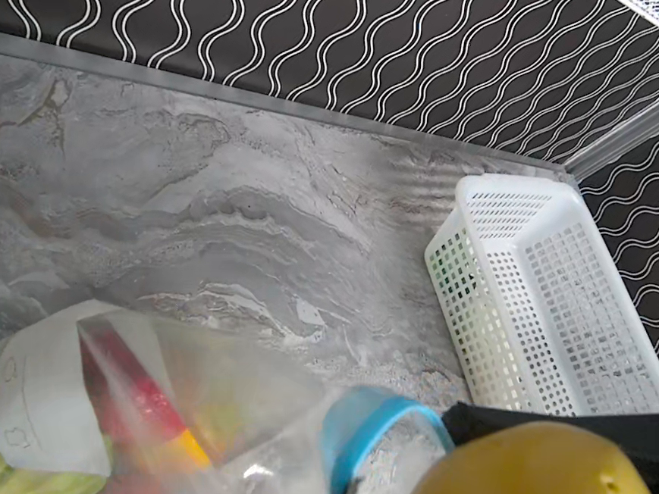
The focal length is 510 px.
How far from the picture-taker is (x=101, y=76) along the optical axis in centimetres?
46.7

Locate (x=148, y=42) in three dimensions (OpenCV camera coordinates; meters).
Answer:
(-0.177, -0.188, 0.505)

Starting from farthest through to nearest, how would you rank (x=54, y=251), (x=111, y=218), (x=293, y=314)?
1. (x=293, y=314)
2. (x=111, y=218)
3. (x=54, y=251)

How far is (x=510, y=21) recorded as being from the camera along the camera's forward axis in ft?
1.988

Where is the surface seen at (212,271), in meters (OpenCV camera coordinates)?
(-0.102, 0.020, 0.448)

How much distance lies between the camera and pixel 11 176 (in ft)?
1.277

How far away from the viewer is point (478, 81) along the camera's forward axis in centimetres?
69.1

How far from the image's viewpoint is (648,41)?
0.707 meters

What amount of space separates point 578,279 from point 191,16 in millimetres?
552

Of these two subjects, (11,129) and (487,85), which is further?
(487,85)

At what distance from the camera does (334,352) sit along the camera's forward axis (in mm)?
485

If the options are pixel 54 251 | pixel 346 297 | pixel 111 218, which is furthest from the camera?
pixel 346 297

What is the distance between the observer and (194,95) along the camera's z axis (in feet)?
1.768

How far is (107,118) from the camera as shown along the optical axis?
0.453 meters

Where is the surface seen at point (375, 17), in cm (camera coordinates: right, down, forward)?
(5.1, -23.3, 55.0)

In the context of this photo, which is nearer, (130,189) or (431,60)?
(130,189)

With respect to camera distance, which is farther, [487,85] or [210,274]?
[487,85]

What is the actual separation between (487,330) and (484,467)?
0.414 meters

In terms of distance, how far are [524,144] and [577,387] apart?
40.3cm

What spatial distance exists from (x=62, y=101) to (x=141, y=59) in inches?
4.41

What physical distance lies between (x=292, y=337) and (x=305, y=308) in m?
0.032

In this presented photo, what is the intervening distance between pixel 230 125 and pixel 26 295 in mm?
249

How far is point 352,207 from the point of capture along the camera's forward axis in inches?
22.79
